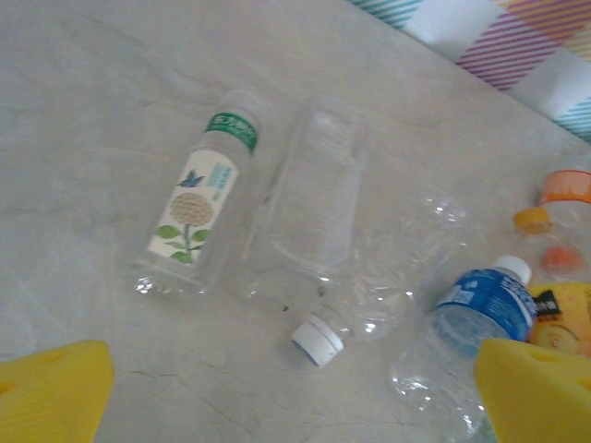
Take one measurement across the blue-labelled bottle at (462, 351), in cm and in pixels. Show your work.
True span ≈ 16.1 cm
Edge pixels: (420, 421), (520, 258)
Span in the image = √((520 - 420)² + (421 - 258)²) = 191 px
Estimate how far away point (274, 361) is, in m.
0.251
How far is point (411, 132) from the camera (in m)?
0.396
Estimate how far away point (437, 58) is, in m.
0.472
